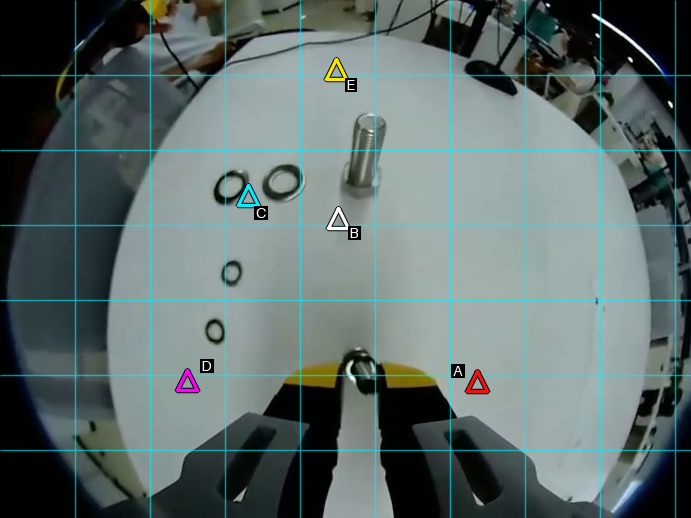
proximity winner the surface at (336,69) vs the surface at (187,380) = surface at (187,380)
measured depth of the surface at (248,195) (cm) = 17
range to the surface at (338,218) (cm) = 17
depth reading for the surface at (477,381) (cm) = 14
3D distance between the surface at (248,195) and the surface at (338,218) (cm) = 8
